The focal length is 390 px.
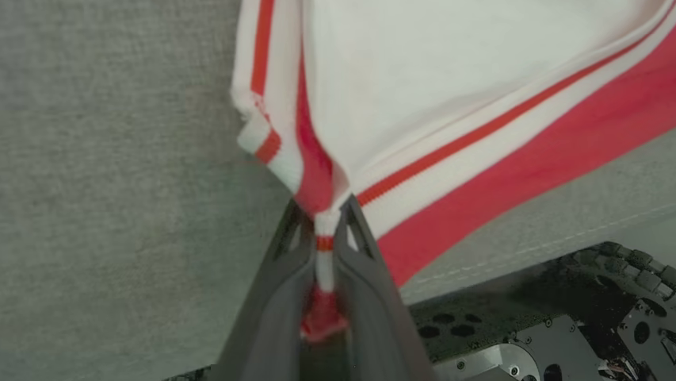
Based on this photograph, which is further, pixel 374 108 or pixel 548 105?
pixel 548 105

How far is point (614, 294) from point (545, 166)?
1.351ft

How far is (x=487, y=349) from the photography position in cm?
40.2

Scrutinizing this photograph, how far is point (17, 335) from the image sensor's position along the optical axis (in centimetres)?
9.7

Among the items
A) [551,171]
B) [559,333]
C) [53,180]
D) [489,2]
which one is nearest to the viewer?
[53,180]

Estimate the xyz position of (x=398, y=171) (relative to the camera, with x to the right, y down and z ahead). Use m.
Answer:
(0.018, -0.006, 0.119)

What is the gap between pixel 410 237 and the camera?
133 millimetres

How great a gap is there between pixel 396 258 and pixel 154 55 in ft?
0.314

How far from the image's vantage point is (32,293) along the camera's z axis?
0.096 metres

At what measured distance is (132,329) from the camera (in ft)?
0.351

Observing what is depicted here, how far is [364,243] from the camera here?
0.295 feet

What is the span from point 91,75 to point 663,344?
0.589 m

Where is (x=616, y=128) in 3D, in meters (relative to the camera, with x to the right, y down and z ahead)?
(0.105, -0.024, 0.151)

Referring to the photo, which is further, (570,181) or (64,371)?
(570,181)

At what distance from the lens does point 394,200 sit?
0.393 feet

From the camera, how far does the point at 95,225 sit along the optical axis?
98 mm

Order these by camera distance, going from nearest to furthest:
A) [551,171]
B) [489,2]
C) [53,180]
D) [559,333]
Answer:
[53,180], [489,2], [551,171], [559,333]

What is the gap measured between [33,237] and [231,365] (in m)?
0.073

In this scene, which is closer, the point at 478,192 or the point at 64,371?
the point at 64,371

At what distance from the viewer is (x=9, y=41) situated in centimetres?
8.4

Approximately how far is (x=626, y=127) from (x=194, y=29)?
159 mm

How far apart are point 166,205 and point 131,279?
0.023 metres

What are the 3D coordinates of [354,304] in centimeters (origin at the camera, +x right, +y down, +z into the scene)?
(0.3, 2.1, 7.4)
